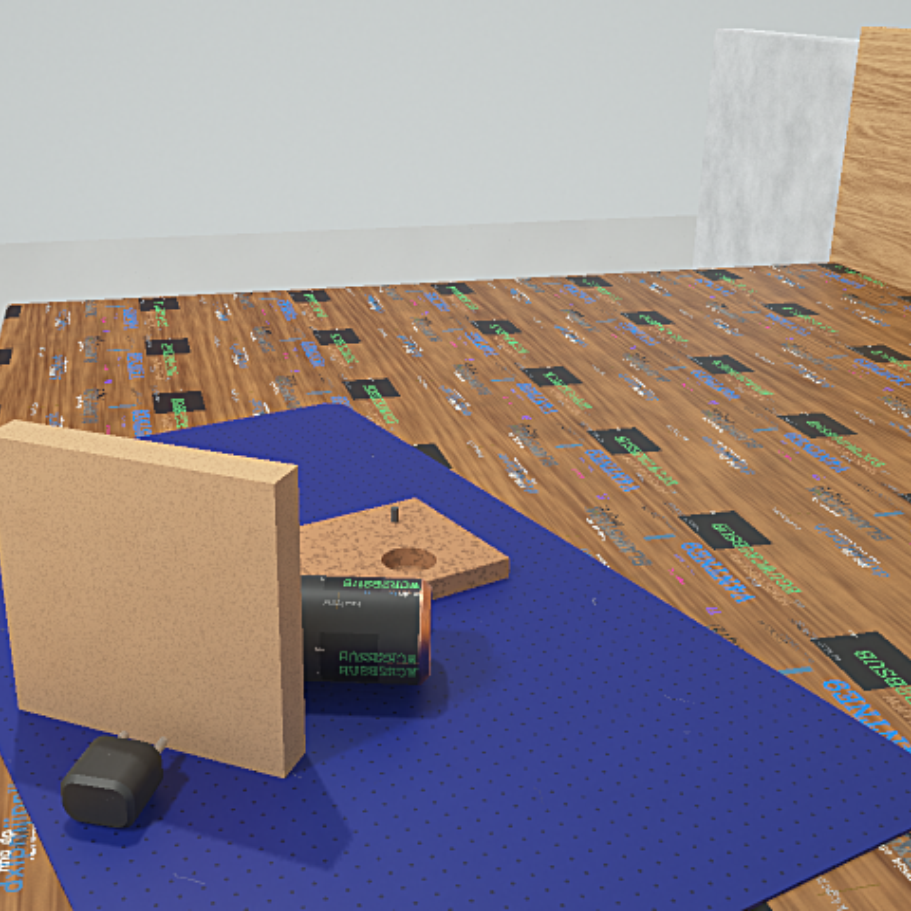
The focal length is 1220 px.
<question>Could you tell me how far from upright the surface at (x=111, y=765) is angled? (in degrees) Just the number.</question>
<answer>90</answer>
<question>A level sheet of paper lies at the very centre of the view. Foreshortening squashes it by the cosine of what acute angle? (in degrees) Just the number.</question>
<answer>68</answer>
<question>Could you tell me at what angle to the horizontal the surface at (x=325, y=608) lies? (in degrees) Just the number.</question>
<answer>38</answer>
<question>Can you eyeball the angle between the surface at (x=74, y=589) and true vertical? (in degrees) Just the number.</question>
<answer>0</answer>
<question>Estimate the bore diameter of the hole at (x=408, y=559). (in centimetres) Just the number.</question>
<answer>3.3</answer>
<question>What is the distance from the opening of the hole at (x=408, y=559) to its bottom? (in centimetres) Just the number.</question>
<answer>1.2</answer>
